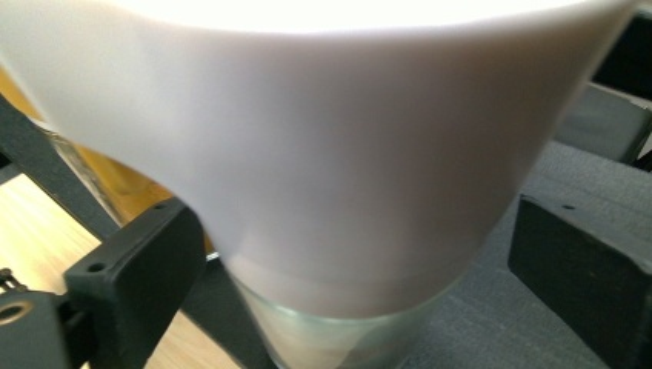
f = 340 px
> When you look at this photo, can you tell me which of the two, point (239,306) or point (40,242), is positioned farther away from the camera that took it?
Looks like point (40,242).
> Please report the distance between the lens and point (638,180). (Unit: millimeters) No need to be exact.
Roughly 181 millimetres from the viewpoint.
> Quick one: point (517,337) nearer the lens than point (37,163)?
yes
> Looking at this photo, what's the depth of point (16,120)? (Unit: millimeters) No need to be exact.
That's 222 millimetres.
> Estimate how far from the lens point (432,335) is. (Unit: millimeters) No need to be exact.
The depth is 131 millimetres.
